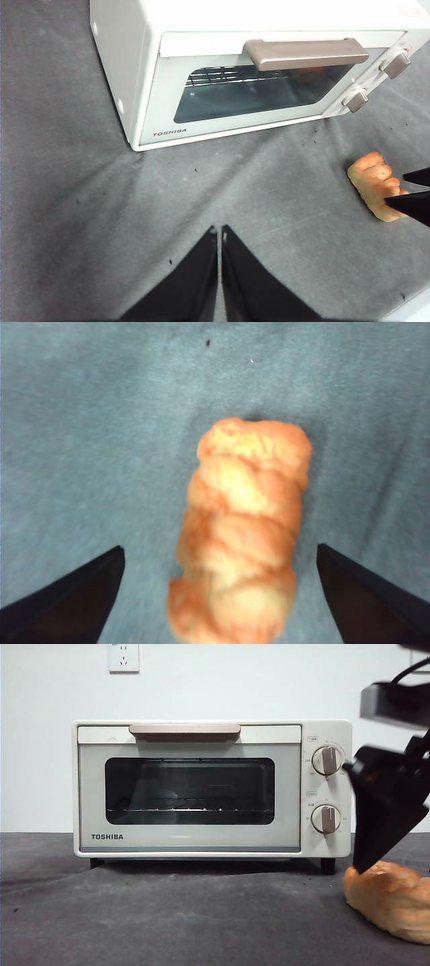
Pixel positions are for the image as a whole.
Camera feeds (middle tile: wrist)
| the bread seen at (241, 529) distance from viewpoint | 13 cm |
